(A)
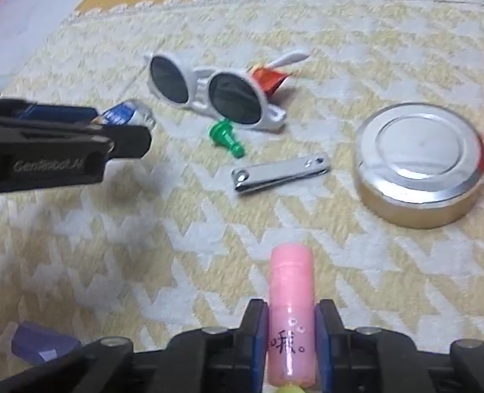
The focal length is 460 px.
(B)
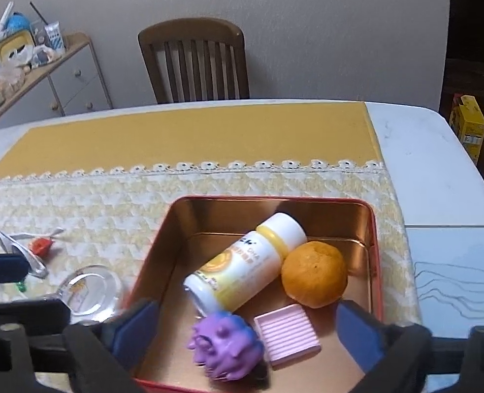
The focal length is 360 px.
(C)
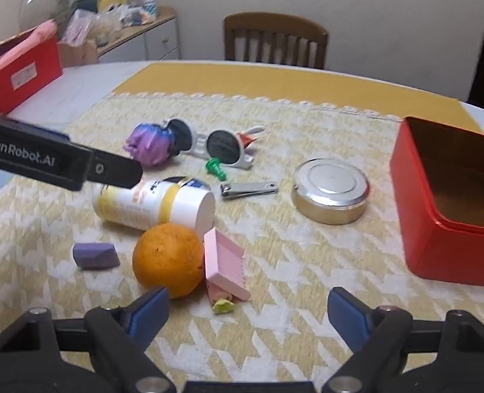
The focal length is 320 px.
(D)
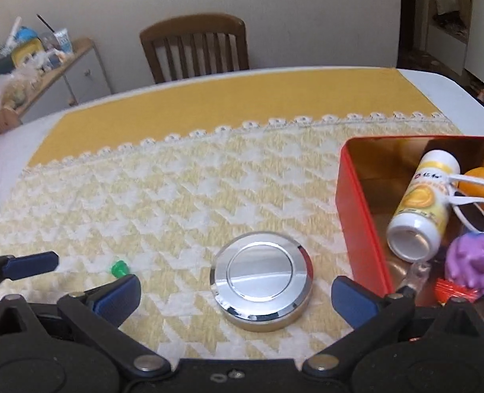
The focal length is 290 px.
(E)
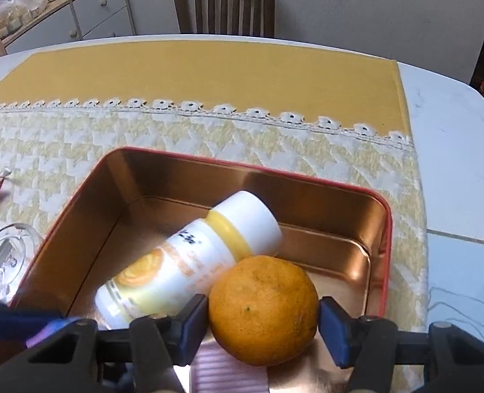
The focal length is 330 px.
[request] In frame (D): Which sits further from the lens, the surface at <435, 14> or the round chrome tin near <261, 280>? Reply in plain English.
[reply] The surface at <435, 14>, I'd say.
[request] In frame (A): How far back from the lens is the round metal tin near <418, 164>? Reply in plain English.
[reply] It's roughly 9.0 in from the lens.
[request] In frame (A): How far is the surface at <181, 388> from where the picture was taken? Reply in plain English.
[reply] I'd estimate 3.0 in.
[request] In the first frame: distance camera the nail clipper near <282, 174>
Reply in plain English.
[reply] 10.6 in, roughly.
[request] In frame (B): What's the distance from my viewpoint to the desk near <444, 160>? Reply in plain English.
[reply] Roughly 17.0 in.
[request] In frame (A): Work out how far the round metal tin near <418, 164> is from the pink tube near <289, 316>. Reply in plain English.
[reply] roughly 5.2 in
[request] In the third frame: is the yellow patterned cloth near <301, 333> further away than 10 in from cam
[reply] no
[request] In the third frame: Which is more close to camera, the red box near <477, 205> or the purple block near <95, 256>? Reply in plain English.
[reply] The nearer one is the purple block.
